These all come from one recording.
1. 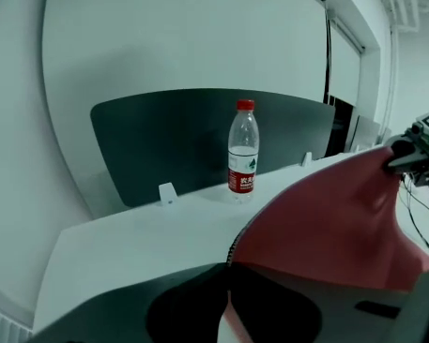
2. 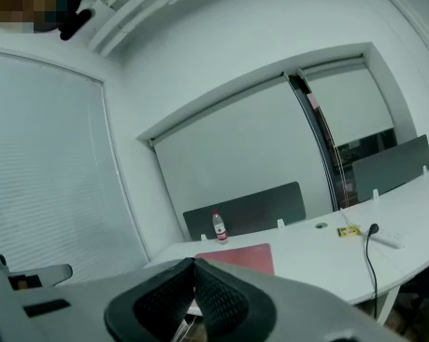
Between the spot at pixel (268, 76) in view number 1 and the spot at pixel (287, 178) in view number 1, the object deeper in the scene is the spot at pixel (268, 76) in view number 1.
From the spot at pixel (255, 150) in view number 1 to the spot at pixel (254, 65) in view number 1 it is 44 cm.
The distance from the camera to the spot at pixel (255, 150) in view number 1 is 28 cm.
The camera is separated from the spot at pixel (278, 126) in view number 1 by 40 cm.
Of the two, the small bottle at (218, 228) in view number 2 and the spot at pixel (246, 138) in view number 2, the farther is the spot at pixel (246, 138) in view number 2.
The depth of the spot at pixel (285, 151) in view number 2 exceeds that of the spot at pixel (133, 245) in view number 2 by 18 cm.
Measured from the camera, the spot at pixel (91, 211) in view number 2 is 65 cm away.
